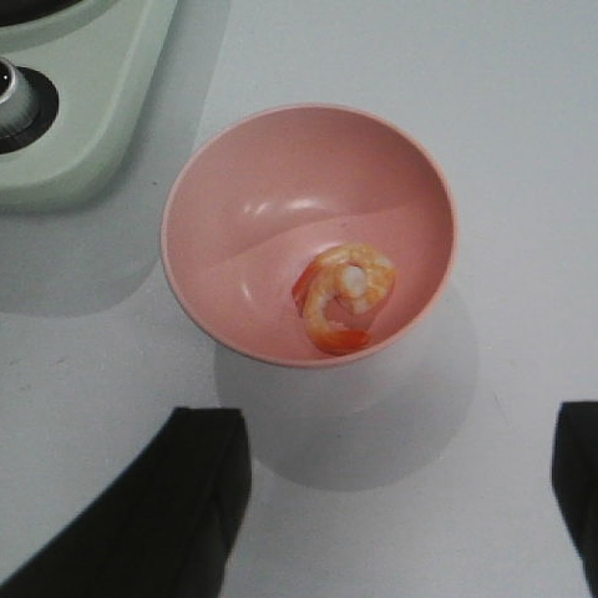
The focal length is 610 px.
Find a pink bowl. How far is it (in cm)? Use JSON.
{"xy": [298, 181], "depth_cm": 33.1}
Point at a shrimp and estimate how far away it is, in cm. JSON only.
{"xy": [353, 274], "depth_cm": 30.6}
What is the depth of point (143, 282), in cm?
33.3
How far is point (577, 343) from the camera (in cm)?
33.0
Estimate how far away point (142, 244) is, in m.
0.342
